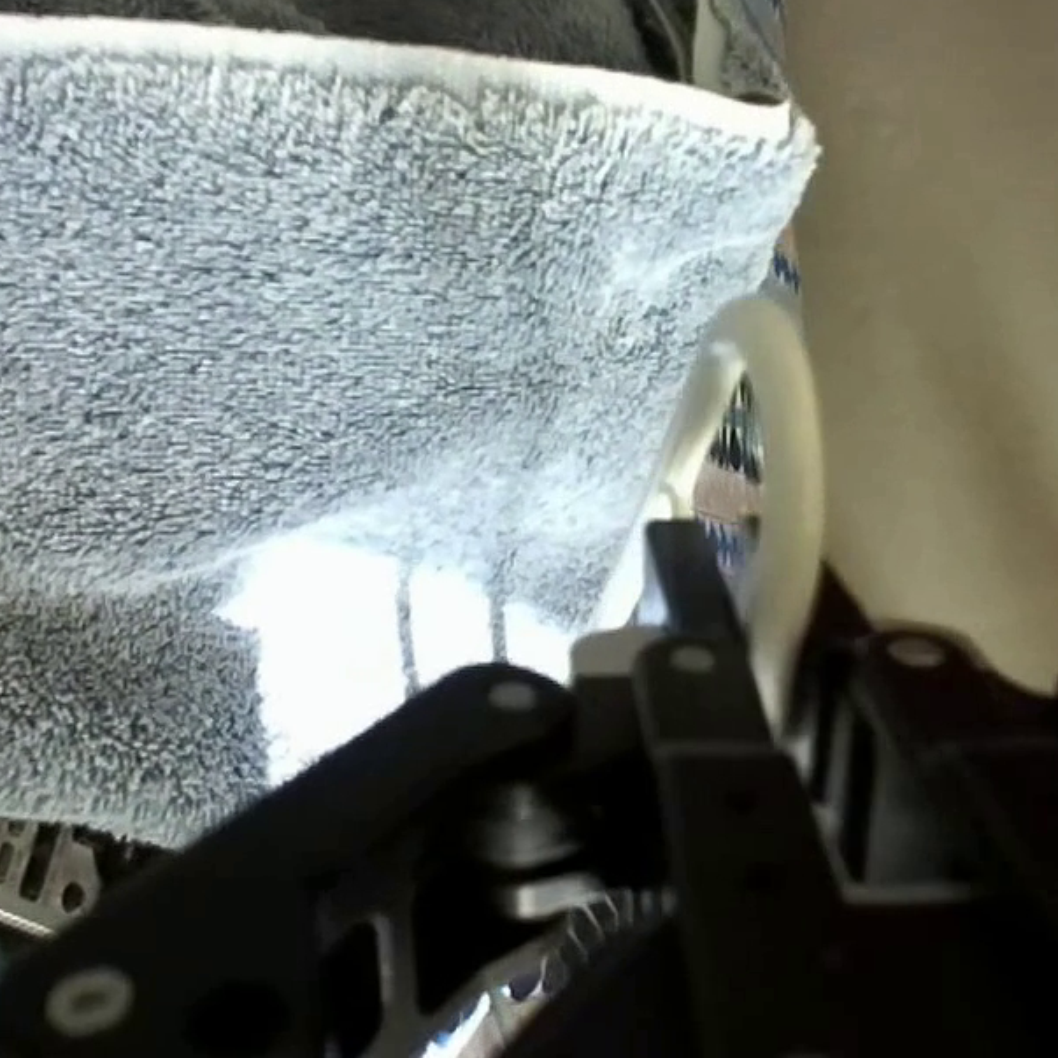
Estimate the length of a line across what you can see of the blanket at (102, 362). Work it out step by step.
Physical span ≈ 15.4 cm
Endpoints: (57, 822), (137, 21)
Span in the image = √((137 − 57)² + (822 − 21)²) = 805 px
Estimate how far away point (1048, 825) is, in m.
0.094
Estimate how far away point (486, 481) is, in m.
0.286
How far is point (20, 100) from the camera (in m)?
0.206
